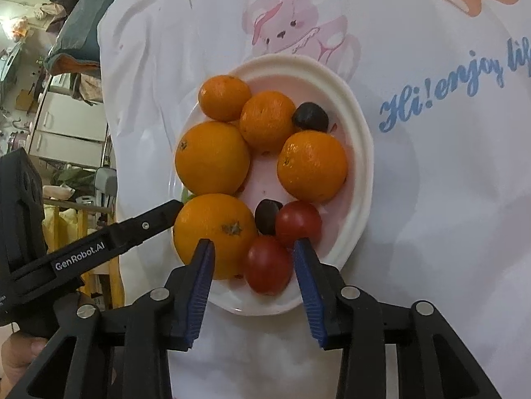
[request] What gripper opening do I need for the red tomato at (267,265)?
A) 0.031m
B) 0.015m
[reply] A) 0.031m
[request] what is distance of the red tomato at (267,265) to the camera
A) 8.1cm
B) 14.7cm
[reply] B) 14.7cm
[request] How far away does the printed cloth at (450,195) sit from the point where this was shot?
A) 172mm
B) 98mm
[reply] B) 98mm
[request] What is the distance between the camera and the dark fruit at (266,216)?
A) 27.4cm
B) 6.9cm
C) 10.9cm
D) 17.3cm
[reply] D) 17.3cm
